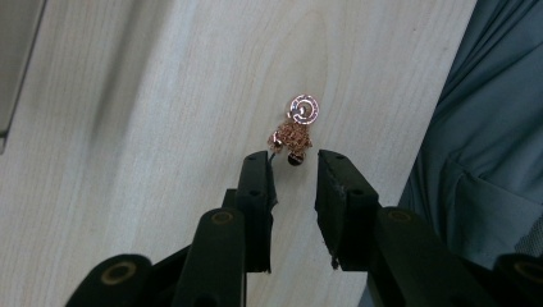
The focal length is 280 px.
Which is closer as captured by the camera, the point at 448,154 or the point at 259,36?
the point at 259,36

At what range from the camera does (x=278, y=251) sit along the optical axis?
12.8cm

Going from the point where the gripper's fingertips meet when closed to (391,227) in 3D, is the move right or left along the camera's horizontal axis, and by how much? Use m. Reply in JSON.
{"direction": "right", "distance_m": 0.018}

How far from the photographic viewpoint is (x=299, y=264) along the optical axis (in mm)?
129

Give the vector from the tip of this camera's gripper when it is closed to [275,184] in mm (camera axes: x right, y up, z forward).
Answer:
(-8, -6, 10)

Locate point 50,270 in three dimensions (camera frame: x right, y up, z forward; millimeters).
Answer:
(-101, -54, 126)

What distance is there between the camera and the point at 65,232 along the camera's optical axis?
124 mm

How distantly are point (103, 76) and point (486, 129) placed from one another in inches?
8.60

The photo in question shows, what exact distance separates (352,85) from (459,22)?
0.05m

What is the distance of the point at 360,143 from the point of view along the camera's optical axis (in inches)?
4.79

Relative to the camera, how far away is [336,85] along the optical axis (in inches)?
4.64

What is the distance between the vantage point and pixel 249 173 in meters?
0.09

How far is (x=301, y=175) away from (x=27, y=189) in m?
0.12

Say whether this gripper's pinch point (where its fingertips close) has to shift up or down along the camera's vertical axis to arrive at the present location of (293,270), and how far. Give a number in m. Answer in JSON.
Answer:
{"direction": "down", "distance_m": 0.047}

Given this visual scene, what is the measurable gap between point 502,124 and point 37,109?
25.1cm

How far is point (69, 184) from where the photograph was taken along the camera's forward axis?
12.1 cm

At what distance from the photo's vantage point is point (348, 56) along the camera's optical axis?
116 mm

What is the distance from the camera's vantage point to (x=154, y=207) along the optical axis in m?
0.12

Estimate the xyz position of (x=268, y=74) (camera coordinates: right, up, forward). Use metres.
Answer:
(-0.001, 0.033, 0.116)

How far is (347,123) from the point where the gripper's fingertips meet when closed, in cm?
3.2

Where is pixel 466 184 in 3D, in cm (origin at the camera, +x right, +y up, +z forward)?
(12.0, -1.9, 17.0)

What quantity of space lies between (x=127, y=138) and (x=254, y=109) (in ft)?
0.18

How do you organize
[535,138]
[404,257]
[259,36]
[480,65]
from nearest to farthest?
[404,257], [259,36], [535,138], [480,65]

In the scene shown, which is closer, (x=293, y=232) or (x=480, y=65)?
(x=293, y=232)

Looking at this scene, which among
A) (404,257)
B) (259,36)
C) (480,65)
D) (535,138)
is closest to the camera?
(404,257)

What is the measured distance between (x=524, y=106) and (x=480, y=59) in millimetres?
39

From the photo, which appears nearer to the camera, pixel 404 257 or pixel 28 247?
pixel 404 257
